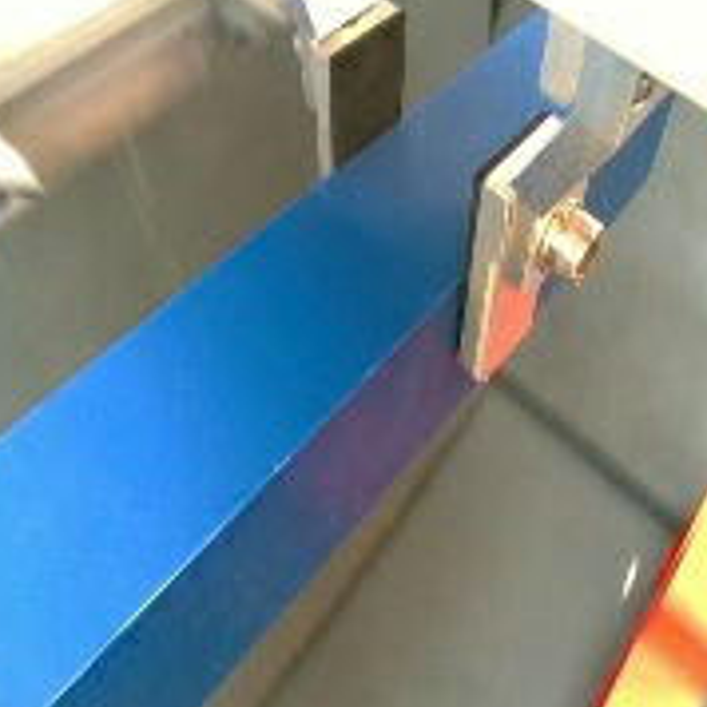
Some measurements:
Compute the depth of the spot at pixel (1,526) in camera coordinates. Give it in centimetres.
11.0 centimetres, roughly.
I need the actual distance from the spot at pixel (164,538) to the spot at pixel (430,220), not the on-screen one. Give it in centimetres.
They're about 8.2 centimetres apart.
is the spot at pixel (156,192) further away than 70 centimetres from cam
No
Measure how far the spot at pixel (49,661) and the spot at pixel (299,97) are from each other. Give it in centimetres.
roughly 28.3 centimetres
